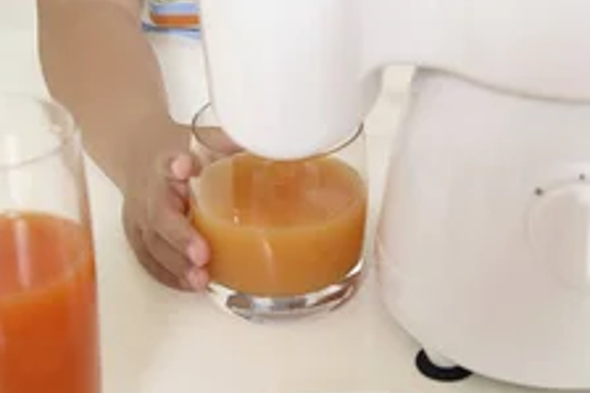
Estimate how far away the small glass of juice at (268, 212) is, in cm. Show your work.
Opposite edges: (211, 109), (211, 292)
Physical size: about 10.1 cm
Size in pixels = 292 - 109 = 183 px
Focal length: about 1330 px
Depth = focal length * physical size / size in pixels = 1330 * 10.1 / 183 = 73.4 cm
